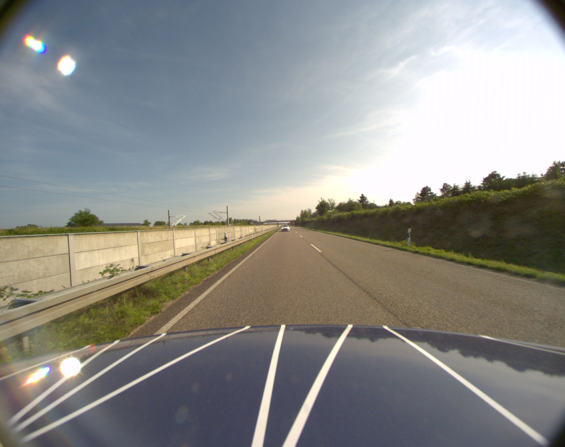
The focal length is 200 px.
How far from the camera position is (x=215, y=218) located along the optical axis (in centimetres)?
4104

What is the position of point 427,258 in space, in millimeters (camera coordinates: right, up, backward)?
(5959, -1367, -8207)

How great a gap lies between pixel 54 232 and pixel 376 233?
45.6 m

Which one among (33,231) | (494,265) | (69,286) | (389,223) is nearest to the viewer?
(494,265)

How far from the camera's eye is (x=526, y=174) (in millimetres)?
45000

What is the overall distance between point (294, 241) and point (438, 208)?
11.9 meters

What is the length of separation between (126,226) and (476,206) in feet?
201

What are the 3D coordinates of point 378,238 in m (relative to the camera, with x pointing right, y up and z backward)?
(8.71, -1.22, -18.26)

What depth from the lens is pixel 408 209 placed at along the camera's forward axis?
66.4 ft

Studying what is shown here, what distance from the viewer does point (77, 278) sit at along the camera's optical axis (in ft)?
36.8

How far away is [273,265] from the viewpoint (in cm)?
810

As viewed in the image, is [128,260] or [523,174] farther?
[523,174]

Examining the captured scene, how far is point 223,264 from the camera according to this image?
327 inches

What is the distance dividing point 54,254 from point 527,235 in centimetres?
2198

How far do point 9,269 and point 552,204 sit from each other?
23731mm

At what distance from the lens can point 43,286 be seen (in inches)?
380

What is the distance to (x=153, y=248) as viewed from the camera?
17701mm

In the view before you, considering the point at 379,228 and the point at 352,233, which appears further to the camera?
the point at 352,233

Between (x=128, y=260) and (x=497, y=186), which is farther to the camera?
(x=497, y=186)

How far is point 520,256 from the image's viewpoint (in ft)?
24.9

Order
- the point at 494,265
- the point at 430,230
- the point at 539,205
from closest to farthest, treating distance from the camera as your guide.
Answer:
the point at 494,265 < the point at 539,205 < the point at 430,230

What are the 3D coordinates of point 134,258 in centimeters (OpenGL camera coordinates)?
(-1158, -253, -1543)

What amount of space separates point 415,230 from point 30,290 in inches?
907
